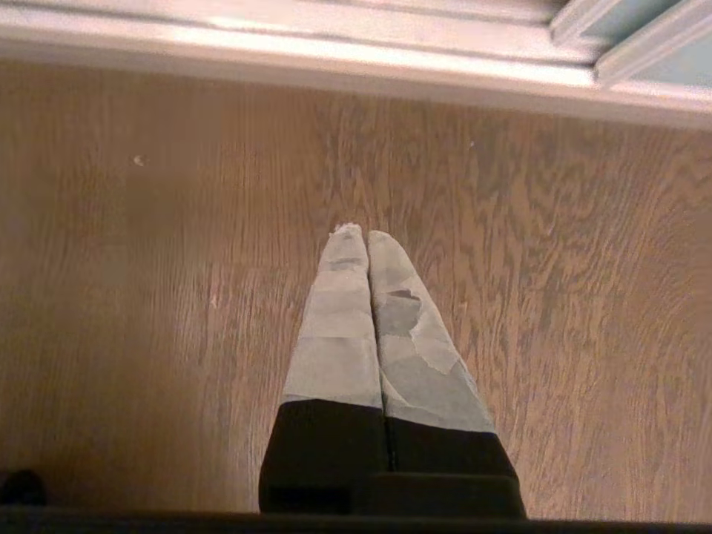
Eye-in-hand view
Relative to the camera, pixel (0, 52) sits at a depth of 51.9 centimetres.
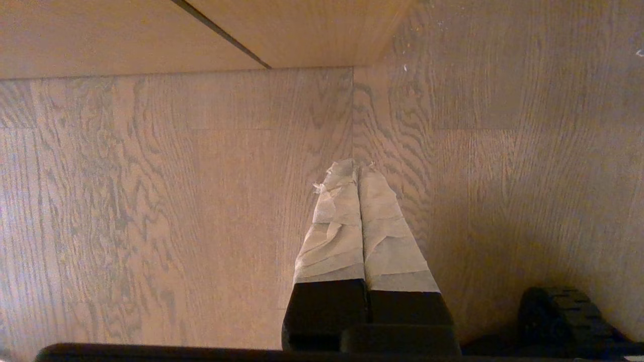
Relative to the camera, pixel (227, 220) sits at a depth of 56.9 centimetres.
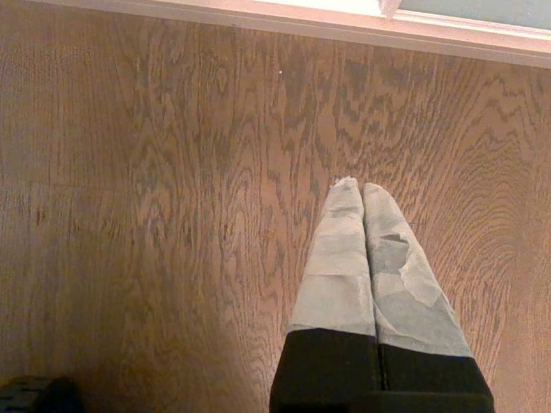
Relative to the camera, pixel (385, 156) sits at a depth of 52.0 centimetres.
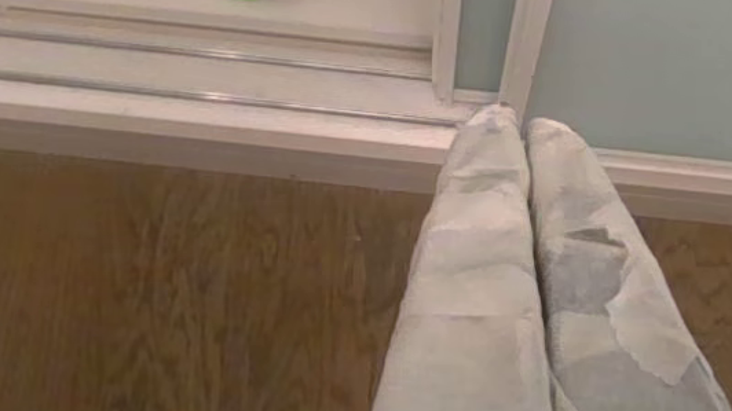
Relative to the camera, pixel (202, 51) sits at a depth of 74.0 centimetres.
